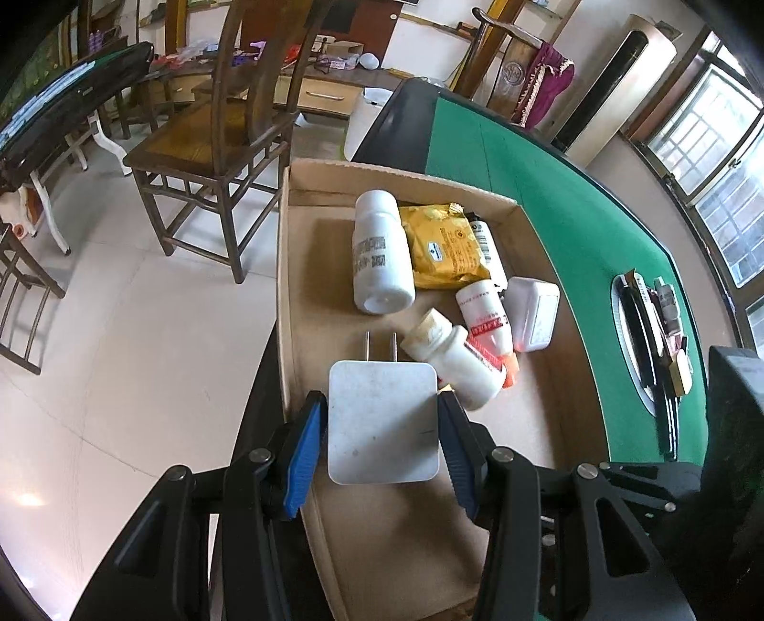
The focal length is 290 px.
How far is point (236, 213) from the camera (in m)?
1.076
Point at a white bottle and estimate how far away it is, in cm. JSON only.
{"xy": [383, 273], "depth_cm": 14.9}
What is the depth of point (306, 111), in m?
1.401
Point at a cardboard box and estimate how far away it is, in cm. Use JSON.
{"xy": [396, 552], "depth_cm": 12.1}
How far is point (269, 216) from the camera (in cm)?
111.5
